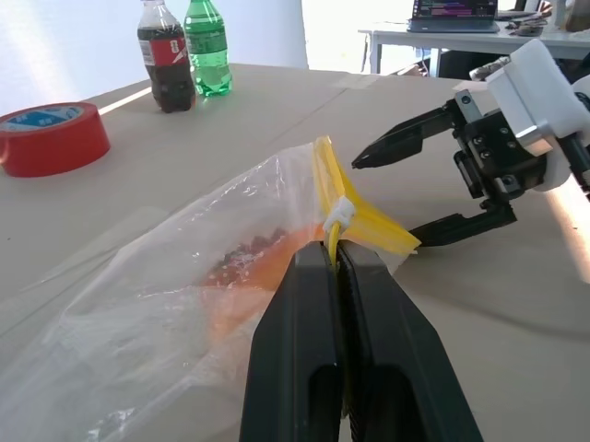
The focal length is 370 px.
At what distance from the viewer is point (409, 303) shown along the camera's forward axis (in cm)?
6.9

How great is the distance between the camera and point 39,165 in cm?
38.2

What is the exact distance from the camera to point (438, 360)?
2.39 inches

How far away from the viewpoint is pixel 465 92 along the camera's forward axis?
0.753 ft

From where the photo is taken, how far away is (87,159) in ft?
1.34

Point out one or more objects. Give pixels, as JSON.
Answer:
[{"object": "bag", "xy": [183, 303]}]

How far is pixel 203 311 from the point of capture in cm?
20.5

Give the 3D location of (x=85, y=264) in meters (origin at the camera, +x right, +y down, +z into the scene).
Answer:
(-0.148, 0.029, 0.256)

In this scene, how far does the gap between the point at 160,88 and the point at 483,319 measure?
495 mm

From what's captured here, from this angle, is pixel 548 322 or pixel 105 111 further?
pixel 105 111

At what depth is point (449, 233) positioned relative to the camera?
227 mm

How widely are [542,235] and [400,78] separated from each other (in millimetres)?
432

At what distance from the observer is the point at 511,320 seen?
0.19 meters

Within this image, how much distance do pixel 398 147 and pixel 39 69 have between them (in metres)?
0.77

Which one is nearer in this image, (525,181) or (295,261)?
(295,261)

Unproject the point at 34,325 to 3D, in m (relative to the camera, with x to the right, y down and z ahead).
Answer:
(-0.153, 0.060, 0.212)

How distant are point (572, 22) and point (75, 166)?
133.1cm

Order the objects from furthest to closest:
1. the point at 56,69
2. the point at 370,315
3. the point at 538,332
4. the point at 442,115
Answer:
the point at 56,69
the point at 442,115
the point at 538,332
the point at 370,315
